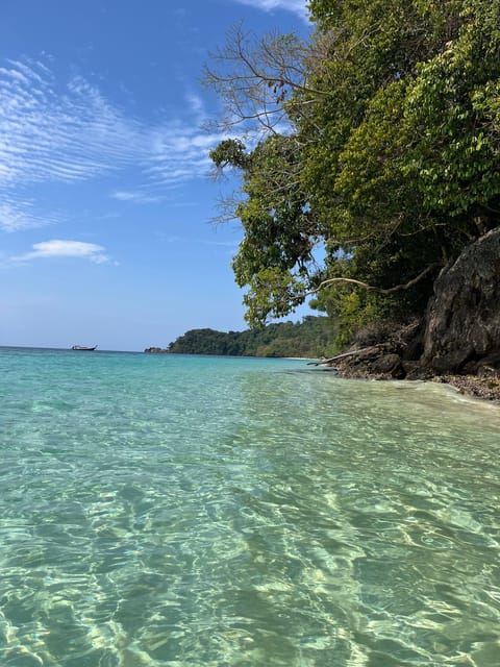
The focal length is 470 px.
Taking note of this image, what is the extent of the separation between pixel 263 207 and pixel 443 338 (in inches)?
362

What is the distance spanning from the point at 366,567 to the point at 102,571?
1541mm

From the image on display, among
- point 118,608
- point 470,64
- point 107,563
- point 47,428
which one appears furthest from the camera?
point 470,64

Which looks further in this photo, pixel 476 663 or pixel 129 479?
pixel 129 479

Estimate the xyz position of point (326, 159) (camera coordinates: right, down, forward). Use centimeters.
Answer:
(229, -518, 1403)

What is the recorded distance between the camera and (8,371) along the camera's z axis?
19.9 meters

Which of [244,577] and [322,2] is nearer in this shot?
[244,577]

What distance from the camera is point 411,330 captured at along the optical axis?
22281mm

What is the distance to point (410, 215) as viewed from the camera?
15.5 m

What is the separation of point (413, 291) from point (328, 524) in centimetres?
2050

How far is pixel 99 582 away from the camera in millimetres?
2592

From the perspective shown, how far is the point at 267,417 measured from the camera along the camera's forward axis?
8.52 meters

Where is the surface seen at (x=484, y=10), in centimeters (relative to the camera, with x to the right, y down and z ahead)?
(495, -680, 991)

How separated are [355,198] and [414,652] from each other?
11.8 meters

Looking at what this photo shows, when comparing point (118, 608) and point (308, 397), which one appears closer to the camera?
point (118, 608)

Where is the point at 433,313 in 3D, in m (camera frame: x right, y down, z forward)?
(6.80, -0.75, 17.38)

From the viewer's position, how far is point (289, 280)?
20.5 meters

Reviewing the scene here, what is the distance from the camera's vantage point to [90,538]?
314 cm

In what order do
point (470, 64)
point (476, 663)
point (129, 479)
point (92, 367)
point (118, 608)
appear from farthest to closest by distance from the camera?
point (92, 367) > point (470, 64) > point (129, 479) > point (118, 608) > point (476, 663)

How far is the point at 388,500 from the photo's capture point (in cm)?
397

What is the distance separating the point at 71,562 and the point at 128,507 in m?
0.93

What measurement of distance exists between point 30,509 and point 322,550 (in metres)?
2.23

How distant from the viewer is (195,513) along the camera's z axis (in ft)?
11.9
